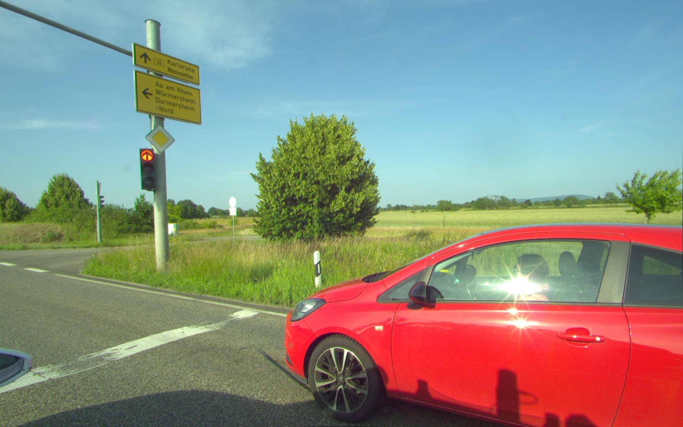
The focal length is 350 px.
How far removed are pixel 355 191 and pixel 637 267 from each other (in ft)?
54.7

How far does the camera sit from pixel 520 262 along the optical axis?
245 cm

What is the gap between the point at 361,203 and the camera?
1770 cm

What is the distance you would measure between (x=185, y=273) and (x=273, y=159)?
1016 cm

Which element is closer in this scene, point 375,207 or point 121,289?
point 121,289

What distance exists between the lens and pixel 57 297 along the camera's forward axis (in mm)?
7078

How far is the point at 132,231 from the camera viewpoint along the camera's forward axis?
1127 inches

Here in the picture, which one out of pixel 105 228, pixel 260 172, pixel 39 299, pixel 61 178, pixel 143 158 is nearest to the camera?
pixel 39 299

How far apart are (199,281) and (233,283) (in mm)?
960

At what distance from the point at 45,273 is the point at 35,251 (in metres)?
9.73

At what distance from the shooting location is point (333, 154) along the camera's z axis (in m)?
17.3

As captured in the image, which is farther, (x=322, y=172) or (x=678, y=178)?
(x=678, y=178)

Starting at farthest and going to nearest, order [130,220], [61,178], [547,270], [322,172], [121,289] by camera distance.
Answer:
[61,178] → [130,220] → [322,172] → [121,289] → [547,270]

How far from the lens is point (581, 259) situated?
101 inches

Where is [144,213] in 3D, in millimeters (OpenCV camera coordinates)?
(-17253, -558, 30504)

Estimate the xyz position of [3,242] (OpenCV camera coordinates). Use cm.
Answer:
(-2341, 149, 2416)

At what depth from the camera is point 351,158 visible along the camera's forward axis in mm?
18906

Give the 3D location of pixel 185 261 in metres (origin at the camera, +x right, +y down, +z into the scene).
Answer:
(-4.34, 1.10, 9.69)

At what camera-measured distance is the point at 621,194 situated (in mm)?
21833

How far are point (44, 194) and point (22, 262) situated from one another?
1281 inches

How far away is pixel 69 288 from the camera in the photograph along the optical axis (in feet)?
26.6

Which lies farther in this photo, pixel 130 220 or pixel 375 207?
pixel 130 220

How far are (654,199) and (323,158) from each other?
19.3 m
